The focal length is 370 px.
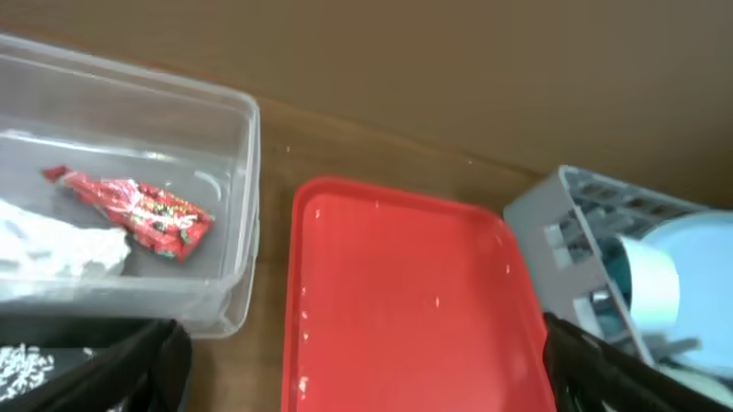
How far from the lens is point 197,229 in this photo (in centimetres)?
33.3

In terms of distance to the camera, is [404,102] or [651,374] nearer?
[651,374]

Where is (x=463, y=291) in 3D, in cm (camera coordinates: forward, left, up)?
(42.6, -11.0, -9.6)

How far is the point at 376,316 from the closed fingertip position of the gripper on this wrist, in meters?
0.282

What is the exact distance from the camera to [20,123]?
32.0 centimetres

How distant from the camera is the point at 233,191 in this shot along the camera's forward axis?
381 mm

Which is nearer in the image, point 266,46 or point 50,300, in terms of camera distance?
point 50,300

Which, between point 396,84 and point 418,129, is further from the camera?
point 418,129

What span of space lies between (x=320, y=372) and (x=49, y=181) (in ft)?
0.933

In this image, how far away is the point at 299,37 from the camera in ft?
1.403

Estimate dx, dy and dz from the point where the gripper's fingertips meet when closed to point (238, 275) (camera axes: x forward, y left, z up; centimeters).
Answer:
(14.0, 8.0, -0.9)

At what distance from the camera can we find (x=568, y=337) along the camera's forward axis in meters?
0.084

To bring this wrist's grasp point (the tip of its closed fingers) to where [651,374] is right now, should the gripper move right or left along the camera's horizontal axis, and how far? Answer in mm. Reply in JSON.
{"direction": "right", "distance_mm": 51}

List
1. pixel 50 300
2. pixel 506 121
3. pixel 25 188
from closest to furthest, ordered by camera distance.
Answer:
pixel 50 300
pixel 25 188
pixel 506 121

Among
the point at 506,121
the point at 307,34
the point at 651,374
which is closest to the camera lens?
the point at 651,374

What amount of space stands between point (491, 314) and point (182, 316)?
1.046 feet

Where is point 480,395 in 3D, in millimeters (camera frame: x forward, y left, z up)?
(362, -111, -184)

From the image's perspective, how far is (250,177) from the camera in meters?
0.281

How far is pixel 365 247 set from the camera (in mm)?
410

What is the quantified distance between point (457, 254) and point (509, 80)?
0.244 metres

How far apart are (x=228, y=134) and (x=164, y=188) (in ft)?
0.264

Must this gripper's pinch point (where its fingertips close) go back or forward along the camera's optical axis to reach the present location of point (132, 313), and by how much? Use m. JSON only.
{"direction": "forward", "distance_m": 0.162}

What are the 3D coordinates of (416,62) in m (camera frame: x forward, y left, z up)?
(0.463, -0.062, 0.181)

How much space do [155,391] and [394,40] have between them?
1.423 feet

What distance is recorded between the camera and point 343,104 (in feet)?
1.670

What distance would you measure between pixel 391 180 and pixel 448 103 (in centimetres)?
13.9

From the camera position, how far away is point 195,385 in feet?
0.921
